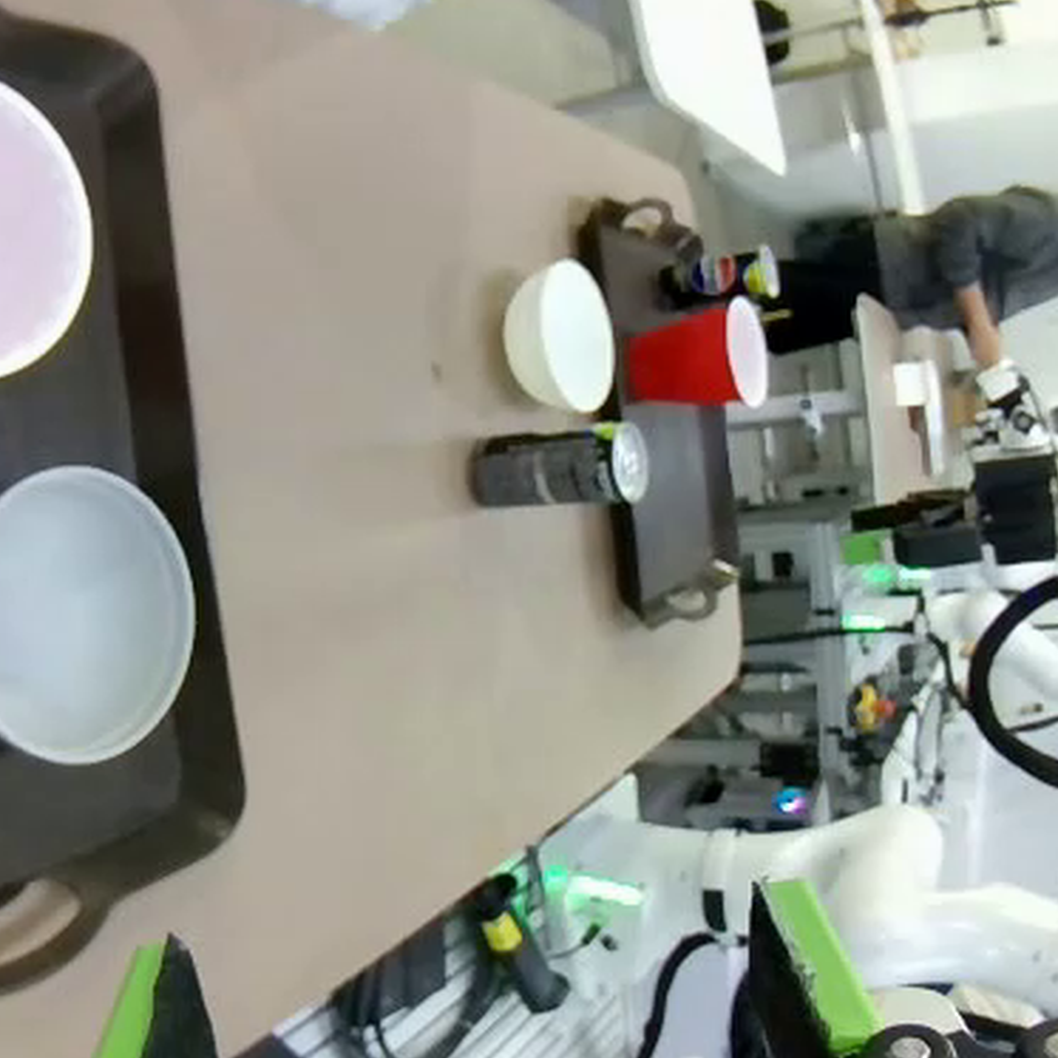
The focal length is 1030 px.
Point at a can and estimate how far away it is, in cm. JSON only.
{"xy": [591, 463], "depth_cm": 64.7}
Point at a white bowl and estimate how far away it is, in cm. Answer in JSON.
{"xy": [69, 616], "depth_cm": 42.1}
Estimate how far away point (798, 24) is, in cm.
421.4
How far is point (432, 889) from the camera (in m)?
0.649
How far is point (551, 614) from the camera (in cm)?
79.8
